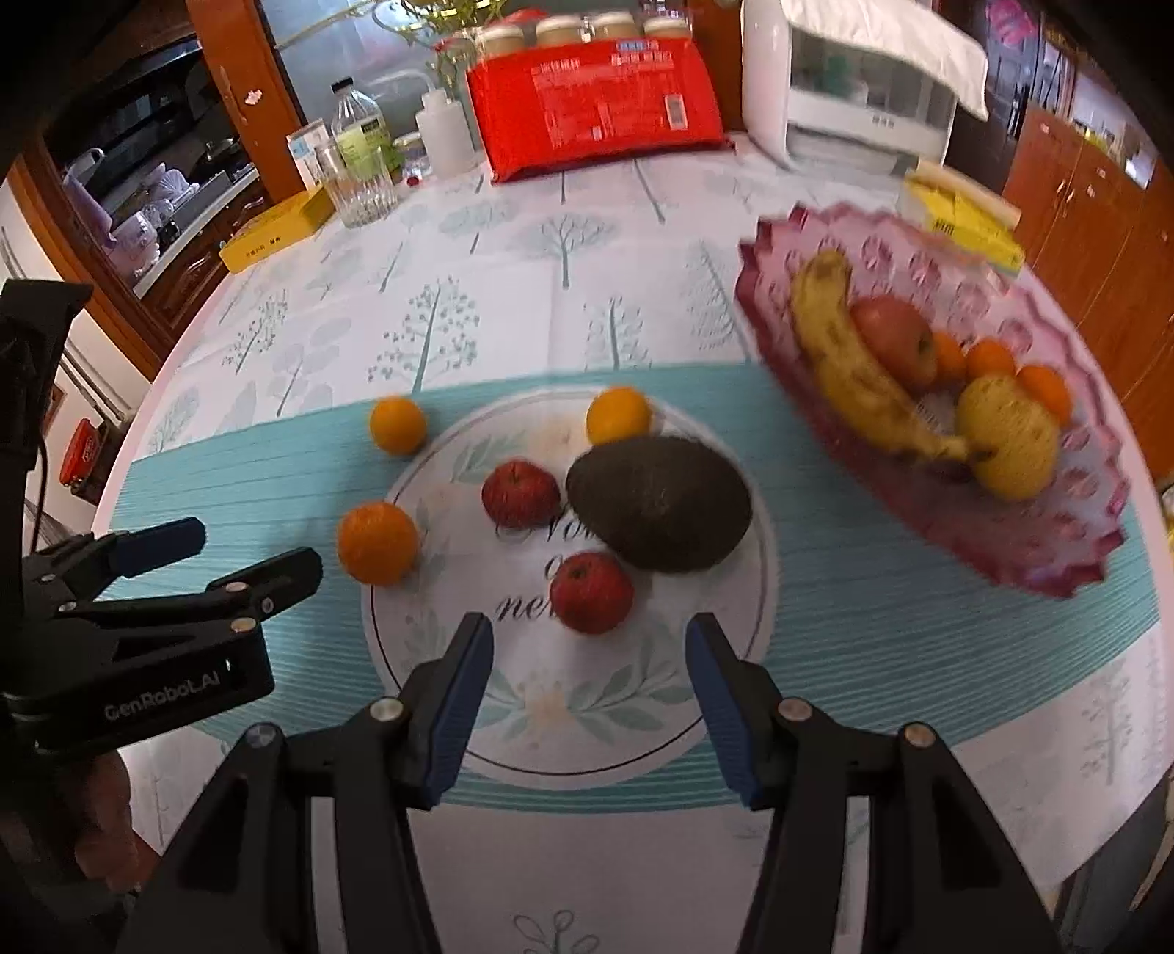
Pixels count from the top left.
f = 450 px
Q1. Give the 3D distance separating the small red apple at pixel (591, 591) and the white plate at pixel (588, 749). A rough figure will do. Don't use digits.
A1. Seven centimetres.

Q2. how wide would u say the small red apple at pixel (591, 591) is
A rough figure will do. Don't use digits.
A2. Three centimetres.

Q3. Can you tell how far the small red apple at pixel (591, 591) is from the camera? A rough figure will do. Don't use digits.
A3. Seventeen centimetres.

